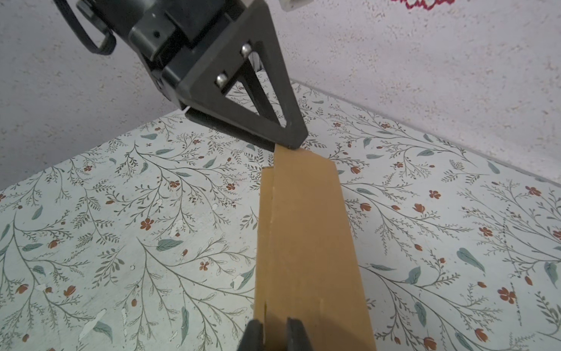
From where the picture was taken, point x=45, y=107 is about 453 mm away.
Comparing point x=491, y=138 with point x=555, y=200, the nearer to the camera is point x=555, y=200.
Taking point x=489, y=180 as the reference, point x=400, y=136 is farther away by 86 mm.
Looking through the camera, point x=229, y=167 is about 426 mm away.
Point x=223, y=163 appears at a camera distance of 433 mm.
